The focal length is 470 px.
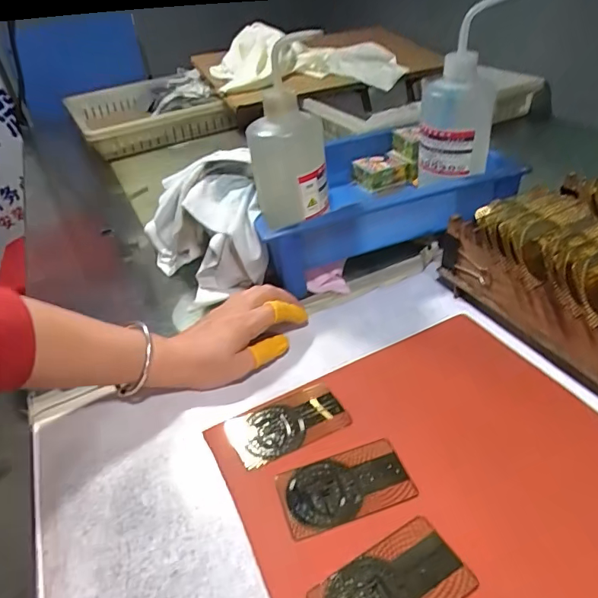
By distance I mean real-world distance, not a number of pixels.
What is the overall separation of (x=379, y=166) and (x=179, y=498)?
0.467m

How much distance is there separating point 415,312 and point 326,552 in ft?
0.835

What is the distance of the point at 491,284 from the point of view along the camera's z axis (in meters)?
0.435

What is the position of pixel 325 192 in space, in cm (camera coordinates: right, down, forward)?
(2.6, -10.5, 46.7)

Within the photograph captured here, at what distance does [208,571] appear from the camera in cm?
29.1

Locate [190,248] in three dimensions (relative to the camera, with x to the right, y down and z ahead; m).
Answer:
(-0.137, -0.064, 0.599)

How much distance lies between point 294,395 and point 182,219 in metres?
0.263

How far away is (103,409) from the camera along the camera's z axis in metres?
0.409

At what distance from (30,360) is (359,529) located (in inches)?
9.78

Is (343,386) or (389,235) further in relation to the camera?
(389,235)

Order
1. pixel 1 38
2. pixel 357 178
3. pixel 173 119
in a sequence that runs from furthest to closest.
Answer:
pixel 1 38 → pixel 173 119 → pixel 357 178

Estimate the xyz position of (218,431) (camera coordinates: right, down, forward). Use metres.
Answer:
(-0.063, 0.103, 0.371)

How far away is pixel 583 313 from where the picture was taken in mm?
337

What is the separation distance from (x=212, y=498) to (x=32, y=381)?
164 mm

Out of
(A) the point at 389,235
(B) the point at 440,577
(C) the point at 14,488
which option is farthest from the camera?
(C) the point at 14,488

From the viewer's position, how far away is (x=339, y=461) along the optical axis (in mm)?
333

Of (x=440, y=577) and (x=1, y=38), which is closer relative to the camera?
(x=440, y=577)

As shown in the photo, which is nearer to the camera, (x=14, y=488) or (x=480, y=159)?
(x=480, y=159)

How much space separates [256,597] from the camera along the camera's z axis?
0.906ft

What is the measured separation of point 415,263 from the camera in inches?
21.11

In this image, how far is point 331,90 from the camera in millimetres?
986

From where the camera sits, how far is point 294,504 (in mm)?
311

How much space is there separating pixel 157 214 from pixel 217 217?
0.092 metres
